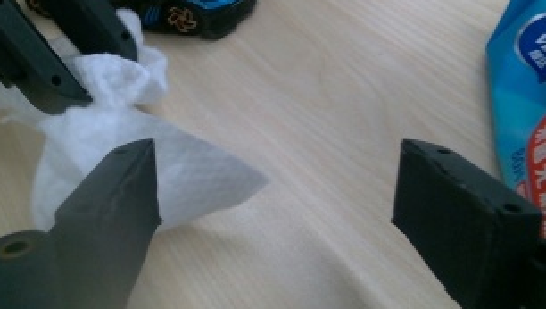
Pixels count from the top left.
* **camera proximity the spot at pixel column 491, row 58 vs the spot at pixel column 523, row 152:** The spot at pixel column 523, row 152.
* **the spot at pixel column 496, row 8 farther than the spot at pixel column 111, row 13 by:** 9.5 cm.
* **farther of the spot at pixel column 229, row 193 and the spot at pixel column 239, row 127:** The spot at pixel column 239, row 127.
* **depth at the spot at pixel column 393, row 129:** 17.7 cm.
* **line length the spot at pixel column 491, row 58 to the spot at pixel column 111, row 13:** 17.0 cm.
